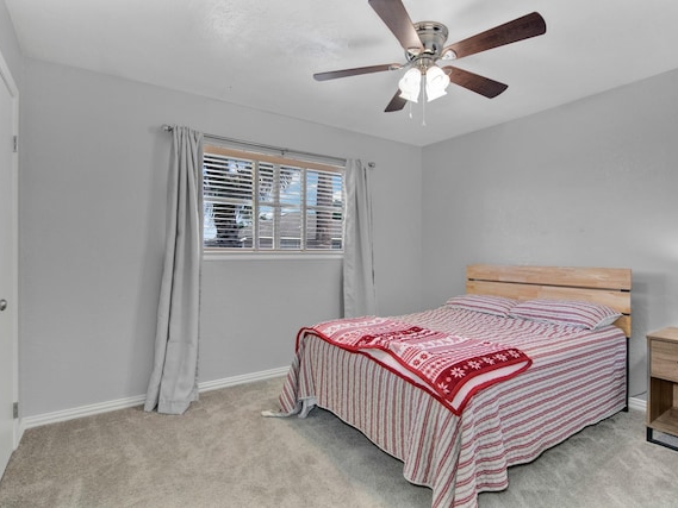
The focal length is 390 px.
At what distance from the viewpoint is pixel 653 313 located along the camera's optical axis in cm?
286

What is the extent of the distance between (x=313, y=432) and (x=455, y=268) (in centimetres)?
256

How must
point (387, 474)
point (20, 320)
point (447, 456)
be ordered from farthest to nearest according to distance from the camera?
point (20, 320) → point (387, 474) → point (447, 456)

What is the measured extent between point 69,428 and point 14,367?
0.54 meters

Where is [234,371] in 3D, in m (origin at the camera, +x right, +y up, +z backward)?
(-0.94, -1.06, -3.47)

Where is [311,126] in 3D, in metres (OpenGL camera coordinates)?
(-0.27, 1.28, -3.87)

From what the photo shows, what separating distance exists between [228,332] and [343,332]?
54.5 inches

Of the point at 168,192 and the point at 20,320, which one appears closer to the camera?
the point at 20,320

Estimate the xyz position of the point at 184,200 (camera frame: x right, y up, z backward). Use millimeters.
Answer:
(-1214, 421, -3049)

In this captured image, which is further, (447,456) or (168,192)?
(168,192)

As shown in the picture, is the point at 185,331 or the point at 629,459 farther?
the point at 185,331

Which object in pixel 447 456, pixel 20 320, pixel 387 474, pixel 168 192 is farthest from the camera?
pixel 168 192

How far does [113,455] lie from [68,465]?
0.22 m

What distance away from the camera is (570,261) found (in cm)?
336

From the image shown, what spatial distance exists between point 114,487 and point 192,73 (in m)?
2.67

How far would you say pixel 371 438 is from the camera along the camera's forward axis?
2.17m

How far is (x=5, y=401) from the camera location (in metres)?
2.18

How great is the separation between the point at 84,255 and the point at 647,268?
420 centimetres

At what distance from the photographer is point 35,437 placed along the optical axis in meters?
2.50

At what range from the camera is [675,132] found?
2.75m

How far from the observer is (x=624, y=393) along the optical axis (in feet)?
9.26

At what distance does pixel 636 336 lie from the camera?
2947 millimetres

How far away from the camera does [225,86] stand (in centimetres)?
308
